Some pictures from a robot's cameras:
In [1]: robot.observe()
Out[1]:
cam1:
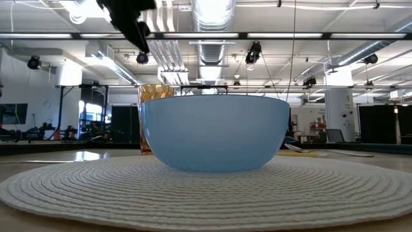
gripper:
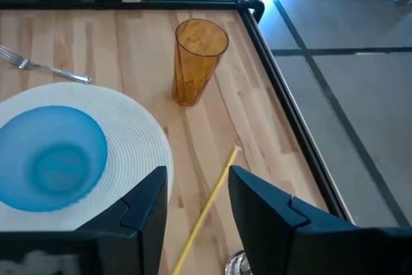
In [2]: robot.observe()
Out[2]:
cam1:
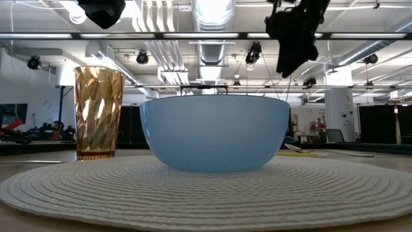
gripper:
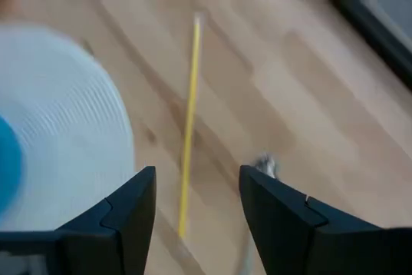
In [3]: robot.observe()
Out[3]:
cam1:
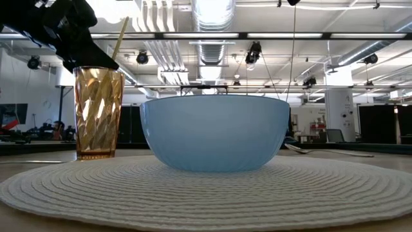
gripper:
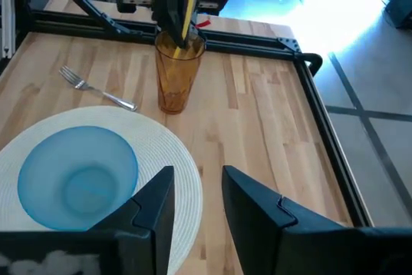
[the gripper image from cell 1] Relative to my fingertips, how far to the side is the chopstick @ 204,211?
right: 3.2cm
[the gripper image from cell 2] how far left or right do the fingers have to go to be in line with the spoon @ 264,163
right: 8.5cm
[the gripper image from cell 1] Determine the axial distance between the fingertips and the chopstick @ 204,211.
26.6cm
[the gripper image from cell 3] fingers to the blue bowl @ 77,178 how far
38.0cm
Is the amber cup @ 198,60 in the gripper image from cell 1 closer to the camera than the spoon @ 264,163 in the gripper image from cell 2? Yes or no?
no
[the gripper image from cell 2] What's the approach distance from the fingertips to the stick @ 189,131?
18.6cm
